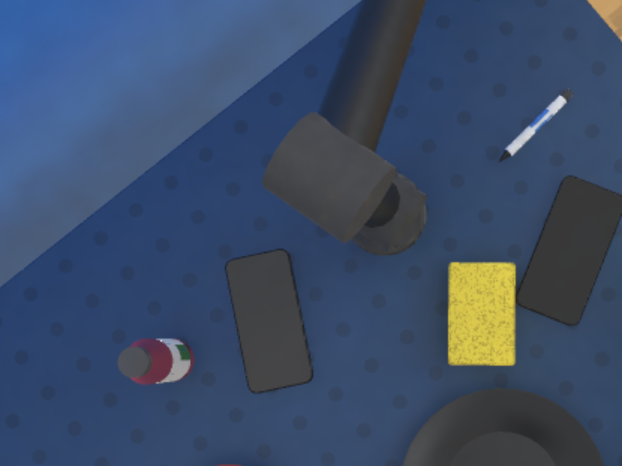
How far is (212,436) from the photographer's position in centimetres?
116.0

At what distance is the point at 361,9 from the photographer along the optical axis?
0.86 metres

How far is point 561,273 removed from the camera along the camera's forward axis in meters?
1.11

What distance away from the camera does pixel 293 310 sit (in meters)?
1.15

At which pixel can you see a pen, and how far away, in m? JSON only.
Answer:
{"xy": [537, 123], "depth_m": 1.131}

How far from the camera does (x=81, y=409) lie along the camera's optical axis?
1.19m

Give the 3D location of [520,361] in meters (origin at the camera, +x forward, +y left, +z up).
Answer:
(1.117, -0.227, -0.140)

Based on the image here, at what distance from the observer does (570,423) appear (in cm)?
108.5

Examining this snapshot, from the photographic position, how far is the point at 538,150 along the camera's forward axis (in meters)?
1.14

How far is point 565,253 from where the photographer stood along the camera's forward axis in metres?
1.11
